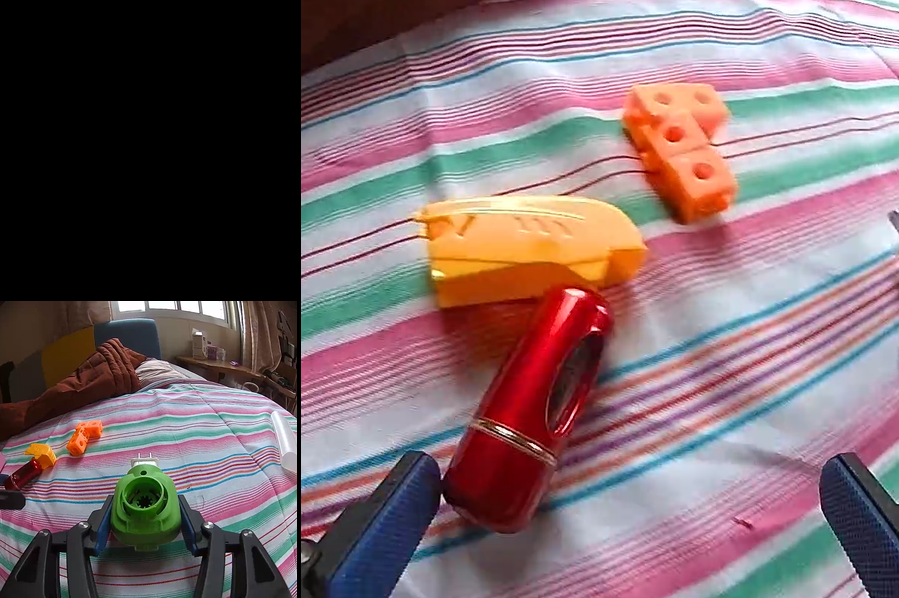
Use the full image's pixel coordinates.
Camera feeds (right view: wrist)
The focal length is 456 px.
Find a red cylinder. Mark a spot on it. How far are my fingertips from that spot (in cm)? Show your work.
Where the fingertips would meet: pixel (627, 440), depth ≈ 13.1 cm
Red cylinder: pixel (530, 411), depth ≈ 11.0 cm
Ahead = object depth − fingertip depth = 11.0 − 13.1 = -2.1 cm
Right of the fingertips ≈ -2.4 cm
Down from the fingertips ≈ -1.2 cm
Straight-line distance = √(ahead² + right² + down²) = √((-2.1)² + (-2.4)² + (-1.2)²) = 3.4 cm
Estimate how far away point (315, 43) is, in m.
0.15
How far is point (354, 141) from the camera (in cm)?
15.6
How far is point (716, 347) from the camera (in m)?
0.15
